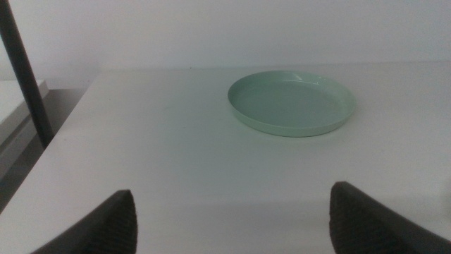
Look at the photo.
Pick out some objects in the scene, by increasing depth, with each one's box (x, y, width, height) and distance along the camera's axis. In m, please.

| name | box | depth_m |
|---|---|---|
| black pole | [0, 0, 54, 149] | 0.366 |
| green plate | [228, 71, 127, 66] | 0.498 |

